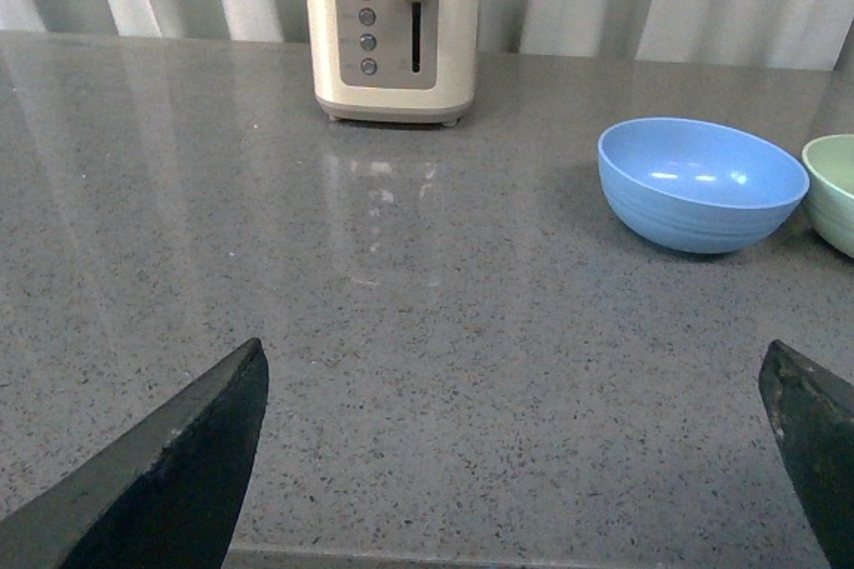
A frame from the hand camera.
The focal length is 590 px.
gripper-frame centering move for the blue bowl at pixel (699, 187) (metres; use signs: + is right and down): +0.176, +0.120
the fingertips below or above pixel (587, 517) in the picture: above
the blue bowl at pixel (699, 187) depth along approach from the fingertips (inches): 12.8
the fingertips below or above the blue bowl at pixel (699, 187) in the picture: below
